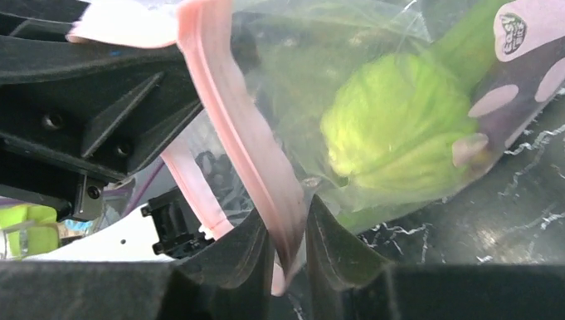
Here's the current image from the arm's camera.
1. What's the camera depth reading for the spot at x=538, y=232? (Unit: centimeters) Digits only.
30.1
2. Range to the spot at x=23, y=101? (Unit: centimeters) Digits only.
12.7
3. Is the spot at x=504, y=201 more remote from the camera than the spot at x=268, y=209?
Yes
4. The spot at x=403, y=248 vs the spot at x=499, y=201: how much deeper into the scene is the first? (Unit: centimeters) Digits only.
5.9
